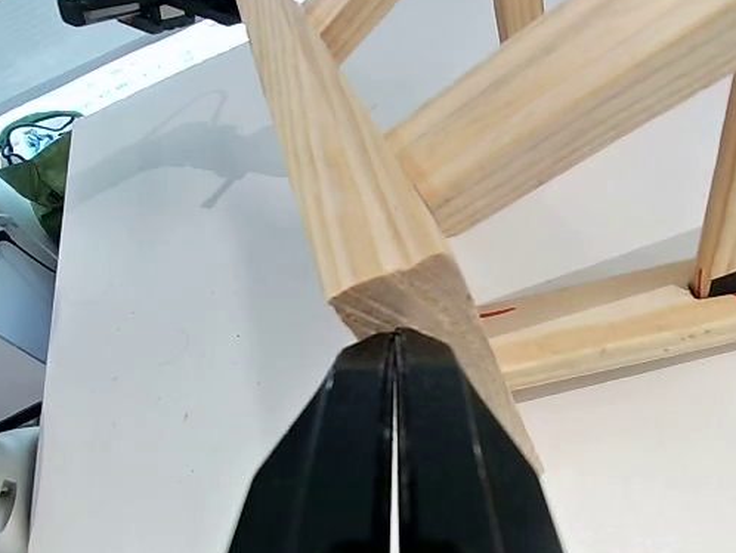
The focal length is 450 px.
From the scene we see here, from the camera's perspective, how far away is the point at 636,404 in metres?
0.18

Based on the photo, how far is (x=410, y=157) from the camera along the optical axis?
11.4cm

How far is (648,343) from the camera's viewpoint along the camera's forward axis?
177mm

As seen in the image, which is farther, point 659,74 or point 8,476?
point 8,476

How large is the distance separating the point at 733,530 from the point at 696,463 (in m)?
0.03

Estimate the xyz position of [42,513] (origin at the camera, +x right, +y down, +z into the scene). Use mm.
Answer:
(-184, 135, 254)

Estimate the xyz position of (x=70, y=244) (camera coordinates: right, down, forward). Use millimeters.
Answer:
(-272, -28, 433)

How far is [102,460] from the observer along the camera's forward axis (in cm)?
26.2

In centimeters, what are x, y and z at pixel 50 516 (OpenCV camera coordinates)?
(-17.7, 13.4, 25.0)

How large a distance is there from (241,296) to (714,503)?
27.6 cm

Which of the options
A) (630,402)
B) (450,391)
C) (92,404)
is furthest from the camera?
(92,404)

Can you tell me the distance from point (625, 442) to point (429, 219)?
0.15 m

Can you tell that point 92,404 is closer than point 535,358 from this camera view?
No

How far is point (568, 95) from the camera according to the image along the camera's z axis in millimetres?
98

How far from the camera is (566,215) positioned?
0.27 meters

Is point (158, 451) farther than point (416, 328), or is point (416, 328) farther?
point (158, 451)

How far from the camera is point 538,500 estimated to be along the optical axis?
5.7 cm

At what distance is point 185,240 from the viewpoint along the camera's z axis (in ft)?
1.24

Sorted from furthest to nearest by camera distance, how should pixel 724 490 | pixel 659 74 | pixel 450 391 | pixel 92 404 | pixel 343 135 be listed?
1. pixel 92 404
2. pixel 724 490
3. pixel 343 135
4. pixel 659 74
5. pixel 450 391

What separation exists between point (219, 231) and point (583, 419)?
296 mm

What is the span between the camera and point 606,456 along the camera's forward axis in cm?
17.5

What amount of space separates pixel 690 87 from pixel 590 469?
0.471 feet

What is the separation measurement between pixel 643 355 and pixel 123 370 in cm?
30.5
